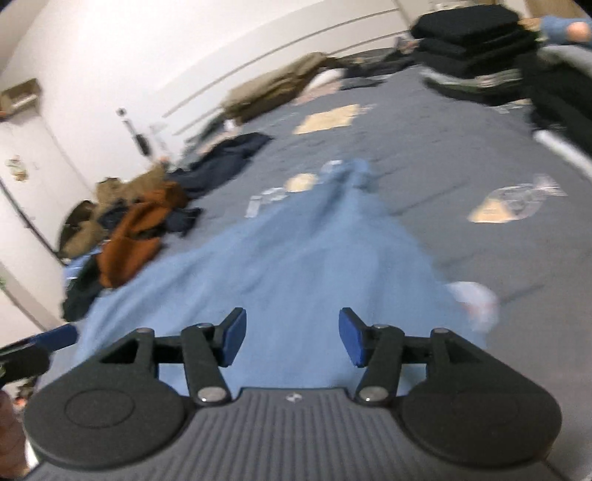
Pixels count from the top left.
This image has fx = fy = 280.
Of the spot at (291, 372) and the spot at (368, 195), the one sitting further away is the spot at (368, 195).
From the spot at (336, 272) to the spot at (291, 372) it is 12 centimetres.
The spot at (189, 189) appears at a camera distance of 75 centimetres.
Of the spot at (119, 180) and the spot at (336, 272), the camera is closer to the spot at (336, 272).
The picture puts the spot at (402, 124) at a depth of 51 centimetres.
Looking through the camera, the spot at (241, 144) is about 87 centimetres away.
